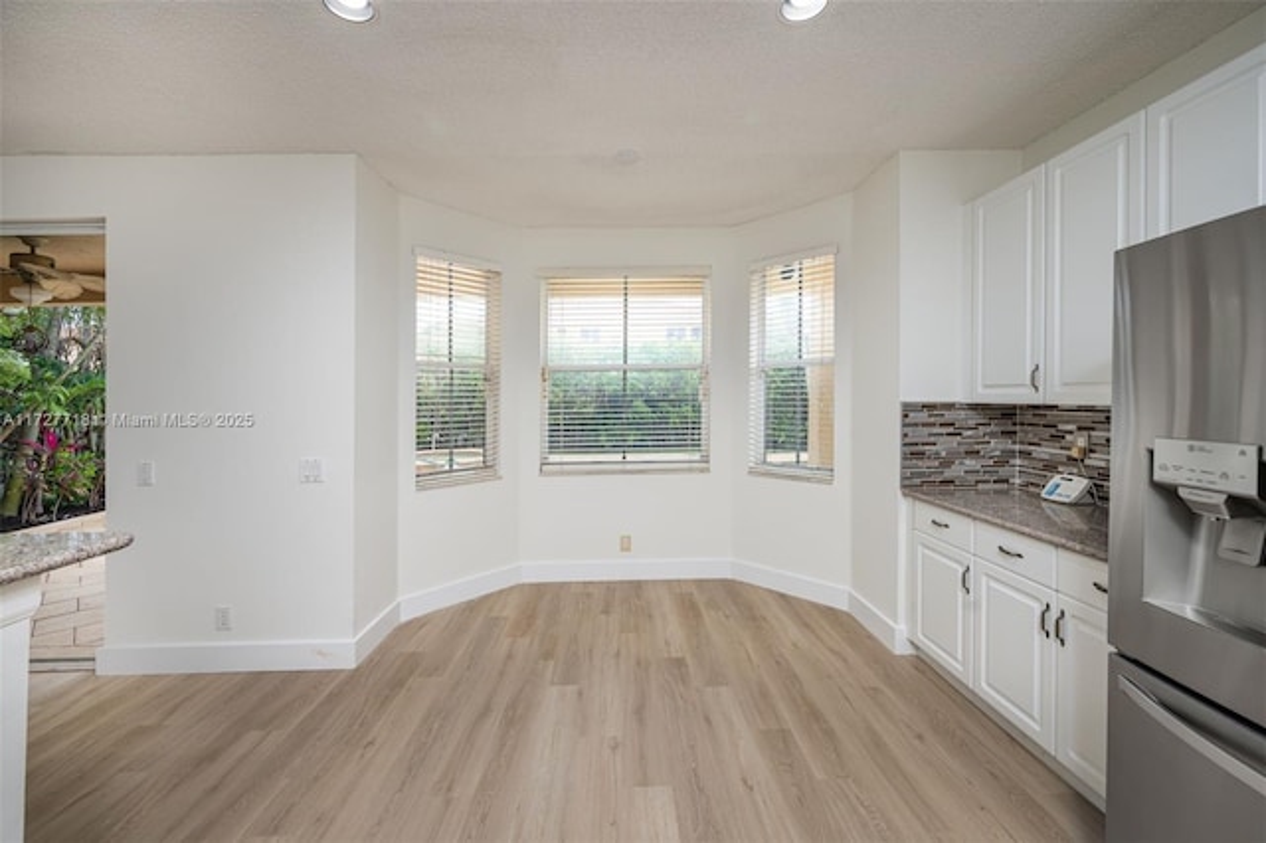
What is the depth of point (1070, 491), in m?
2.467
